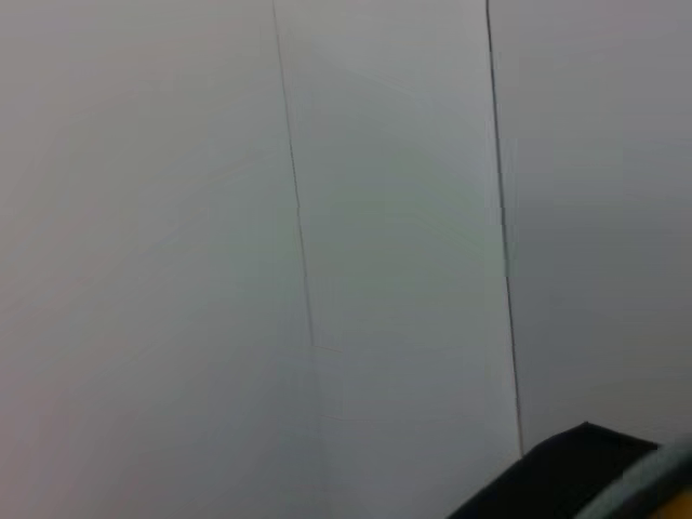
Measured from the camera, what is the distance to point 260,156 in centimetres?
59.1

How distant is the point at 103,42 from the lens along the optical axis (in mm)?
496

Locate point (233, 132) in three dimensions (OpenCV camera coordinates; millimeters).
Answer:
(-92, -113, 573)

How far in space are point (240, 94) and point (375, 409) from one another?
347 millimetres

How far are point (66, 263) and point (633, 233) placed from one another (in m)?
0.642

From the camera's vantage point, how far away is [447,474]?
78.6 centimetres

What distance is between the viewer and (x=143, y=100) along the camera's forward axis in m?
0.518

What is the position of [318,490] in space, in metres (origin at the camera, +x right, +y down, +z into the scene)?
(-0.020, 0.219, 0.636)

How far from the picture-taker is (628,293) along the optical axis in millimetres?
819

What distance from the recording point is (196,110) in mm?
549

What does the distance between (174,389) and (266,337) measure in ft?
0.316

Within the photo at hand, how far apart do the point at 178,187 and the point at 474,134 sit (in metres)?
0.419

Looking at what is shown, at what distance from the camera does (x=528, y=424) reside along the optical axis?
91.2 centimetres

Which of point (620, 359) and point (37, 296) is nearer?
point (37, 296)

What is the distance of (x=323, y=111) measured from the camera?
0.643 m

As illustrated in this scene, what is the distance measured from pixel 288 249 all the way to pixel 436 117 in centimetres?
27.0

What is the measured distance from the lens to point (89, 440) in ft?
1.603

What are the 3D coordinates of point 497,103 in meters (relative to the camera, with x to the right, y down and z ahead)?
(0.205, -0.206, 0.854)

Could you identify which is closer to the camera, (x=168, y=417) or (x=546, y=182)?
(x=168, y=417)

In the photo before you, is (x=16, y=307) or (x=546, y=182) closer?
(x=16, y=307)

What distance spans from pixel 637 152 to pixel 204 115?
0.519 metres
